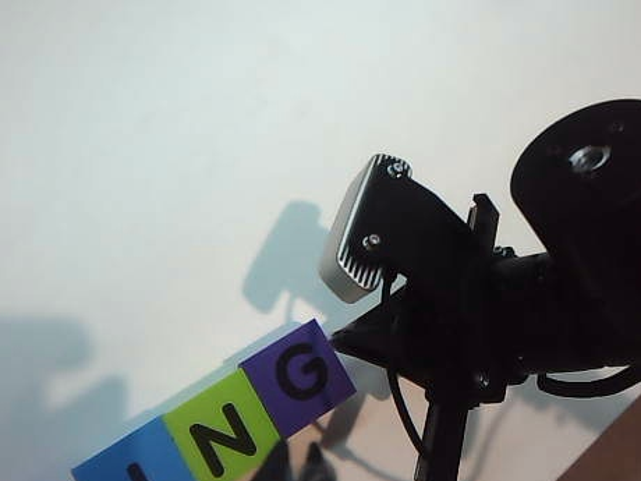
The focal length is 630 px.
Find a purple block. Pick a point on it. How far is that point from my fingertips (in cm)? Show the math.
Where the fingertips would meet: pixel (295, 467), depth ≈ 9.5 cm
Purple block: pixel (297, 375), depth ≈ 36.6 cm
Ahead = object depth − fingertip depth = 36.6 − 9.5 = 27.1 cm
Right of the fingertips ≈ -2.5 cm
Down from the fingertips ≈ 5.6 cm
Distance = √(ahead² + right² + down²) = √(27.1² + (-2.5)² + 5.6²) = 27.8 cm
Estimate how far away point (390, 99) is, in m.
0.48
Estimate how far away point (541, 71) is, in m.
0.52
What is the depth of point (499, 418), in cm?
43.6
